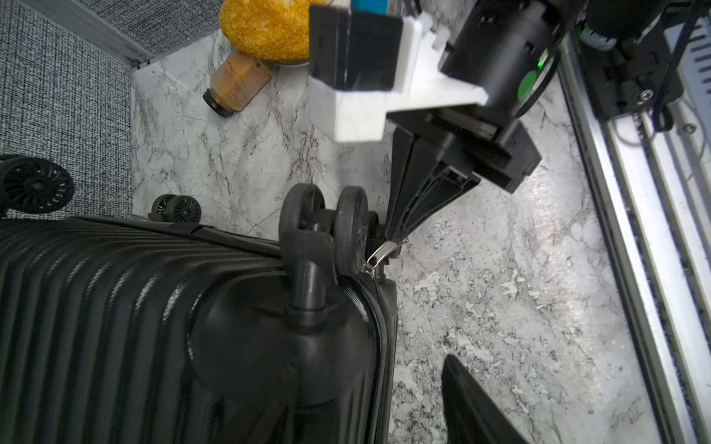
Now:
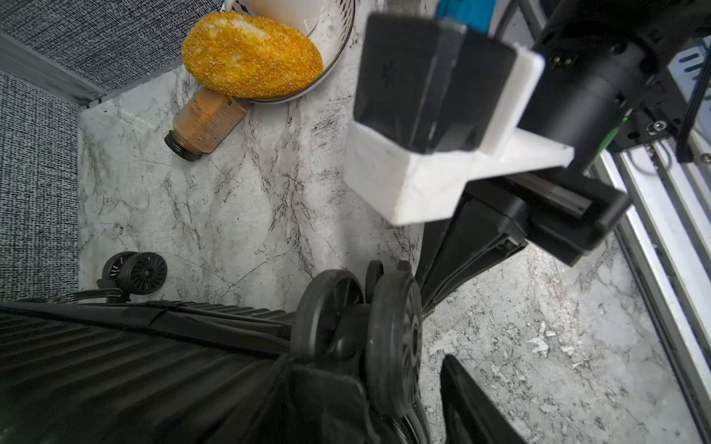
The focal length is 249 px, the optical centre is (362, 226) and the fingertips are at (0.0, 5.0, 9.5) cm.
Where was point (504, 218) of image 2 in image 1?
[440, 149]
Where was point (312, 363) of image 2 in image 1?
[296, 229]
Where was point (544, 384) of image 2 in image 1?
[510, 321]
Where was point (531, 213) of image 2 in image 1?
[469, 148]
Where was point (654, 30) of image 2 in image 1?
out of view
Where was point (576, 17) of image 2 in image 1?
out of view
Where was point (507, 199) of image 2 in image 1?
[442, 134]
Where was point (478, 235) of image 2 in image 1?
[425, 166]
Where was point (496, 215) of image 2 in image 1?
[434, 147]
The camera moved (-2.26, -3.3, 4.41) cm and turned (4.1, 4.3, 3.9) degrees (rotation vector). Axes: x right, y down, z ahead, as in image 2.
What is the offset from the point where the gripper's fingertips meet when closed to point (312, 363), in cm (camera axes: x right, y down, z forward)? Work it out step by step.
In image 1: (296, 229)
Lens distortion: small
With the camera's turn undone = (296, 229) rotated by (-4.1, -4.3, -3.9) degrees = (276, 252)
Disparity in y = 252 − 363 = -111 px
Pixels from centre = 252 − 226 = 26 px
Depth = (focal length × move down − pixels from centre × move ahead) ÷ disparity = (249 × (-3.3) − 26 × 4.41) ÷ (-111) = (-821.7 − 114.66) ÷ (-111) = -936.36 ÷ (-111) = 8.4 cm
Right of the camera ≈ -1.7 cm
Down from the camera ≈ 4.3 cm
From the fingertips = (right, down, depth) − fingertips = (-1.7, 4.3, 8.4) − (0.0, 5.0, 9.5) = (-1.7, -0.7, -1.1) cm
Between the fingers? maybe
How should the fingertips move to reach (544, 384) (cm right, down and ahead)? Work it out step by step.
In image 1: (510, 321)
Lens distortion: small
With the camera's turn undone = (510, 321) rotated by (-4.1, -4.3, -3.9) degrees = (496, 328)
Disparity in y = 328 − 384 = -56 px
Pixels from centre = 328 − 226 = 102 px
Depth = (focal length × move down − pixels from centre × move ahead) ÷ disparity = (249 × (-3.3) − 102 × 4.41) ÷ (-56) = (-821.7 − 449.82) ÷ (-56) = -1271.52 ÷ (-56) = 22.7 cm
Right of the camera ≈ 16.6 cm
Down from the camera ≈ 13.5 cm
From the fingertips = (right, down, depth) − fingertips = (16.6, 13.5, 22.7) − (0.0, 5.0, 9.5) = (16.6, 8.5, 13.2) cm
Between the fingers? no
